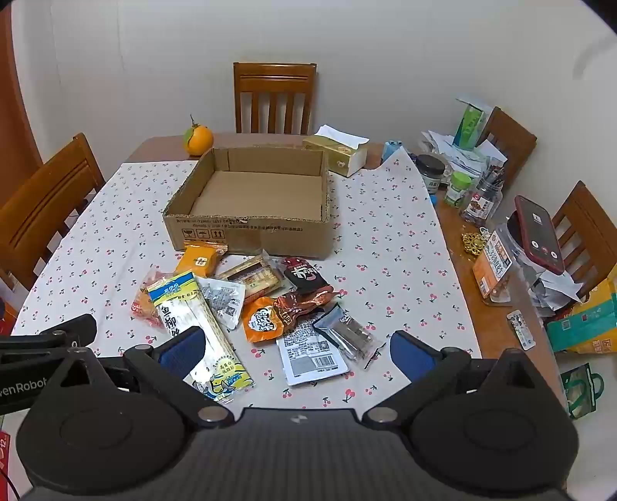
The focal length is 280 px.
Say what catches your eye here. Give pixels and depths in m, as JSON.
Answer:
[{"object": "fish-strip packet", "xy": [215, 353], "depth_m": 0.327}, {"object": "cardboard box", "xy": [246, 231], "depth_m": 0.418}]

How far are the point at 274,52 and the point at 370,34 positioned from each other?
46.2 centimetres

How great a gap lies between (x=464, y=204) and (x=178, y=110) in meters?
1.433

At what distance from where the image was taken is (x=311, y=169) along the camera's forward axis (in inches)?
23.69

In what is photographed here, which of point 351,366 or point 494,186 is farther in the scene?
point 494,186

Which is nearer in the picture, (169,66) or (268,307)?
(268,307)

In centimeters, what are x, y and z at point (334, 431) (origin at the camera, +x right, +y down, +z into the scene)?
(0.7, 3.4, 5.2)

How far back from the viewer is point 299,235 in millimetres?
421

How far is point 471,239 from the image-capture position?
513 mm

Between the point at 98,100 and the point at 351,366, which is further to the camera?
the point at 98,100

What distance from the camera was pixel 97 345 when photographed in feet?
1.076

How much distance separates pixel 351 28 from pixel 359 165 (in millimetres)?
916

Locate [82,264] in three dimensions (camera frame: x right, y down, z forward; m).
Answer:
(-0.399, 0.001, 0.421)

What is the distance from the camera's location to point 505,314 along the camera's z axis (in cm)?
40.5

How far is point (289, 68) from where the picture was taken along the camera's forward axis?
1094 millimetres

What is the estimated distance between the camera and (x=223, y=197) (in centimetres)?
53.7

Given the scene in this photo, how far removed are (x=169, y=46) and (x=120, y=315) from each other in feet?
4.515

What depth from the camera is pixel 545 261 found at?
27.8 cm
